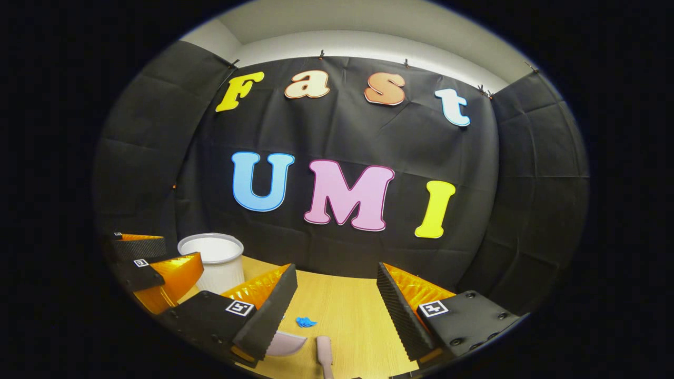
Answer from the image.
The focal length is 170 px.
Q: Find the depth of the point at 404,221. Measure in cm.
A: 60.1 centimetres
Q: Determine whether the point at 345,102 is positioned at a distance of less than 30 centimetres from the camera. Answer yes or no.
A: No
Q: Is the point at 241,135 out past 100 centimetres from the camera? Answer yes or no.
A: No
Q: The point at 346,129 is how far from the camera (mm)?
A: 545 millimetres
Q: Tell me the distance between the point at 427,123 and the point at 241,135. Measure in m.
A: 0.727 metres
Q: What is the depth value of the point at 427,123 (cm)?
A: 51.7 centimetres
